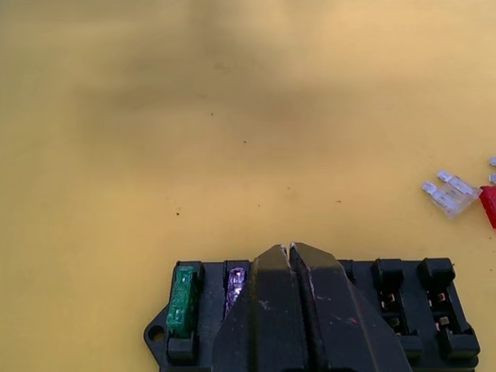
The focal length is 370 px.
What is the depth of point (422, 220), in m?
0.163
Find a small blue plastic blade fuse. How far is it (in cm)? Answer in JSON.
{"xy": [456, 194], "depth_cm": 16.7}
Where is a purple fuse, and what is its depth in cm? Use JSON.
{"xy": [236, 278], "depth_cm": 13.3}
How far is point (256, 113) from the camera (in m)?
0.191
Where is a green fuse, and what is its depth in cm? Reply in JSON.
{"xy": [184, 297], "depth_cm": 12.2}
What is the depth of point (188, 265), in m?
0.132
